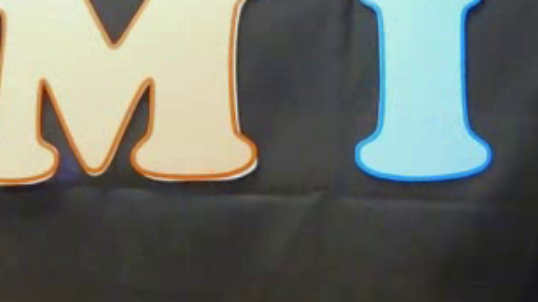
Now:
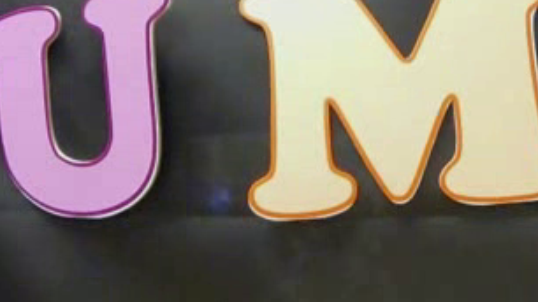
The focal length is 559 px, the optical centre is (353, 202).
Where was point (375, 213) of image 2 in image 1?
[76, 183]
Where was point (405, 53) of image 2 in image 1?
[114, 39]
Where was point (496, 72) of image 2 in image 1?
[194, 59]
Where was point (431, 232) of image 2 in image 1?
[123, 203]
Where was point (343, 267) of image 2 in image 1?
[51, 231]
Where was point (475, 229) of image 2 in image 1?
[163, 203]
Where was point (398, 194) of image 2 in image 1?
[93, 166]
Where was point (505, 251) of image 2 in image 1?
[190, 226]
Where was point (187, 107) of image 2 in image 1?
out of view
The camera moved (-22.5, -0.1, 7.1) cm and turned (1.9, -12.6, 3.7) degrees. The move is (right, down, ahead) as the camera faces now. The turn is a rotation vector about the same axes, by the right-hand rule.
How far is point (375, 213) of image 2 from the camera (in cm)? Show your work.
Match in image 1: (76, 183)
Lens distortion: too large to triangulate
Estimated depth ≈ 62.9 cm
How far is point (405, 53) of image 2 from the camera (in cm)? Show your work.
Match in image 1: (114, 39)
Lens distortion: too large to triangulate
Estimated depth ≈ 61.6 cm
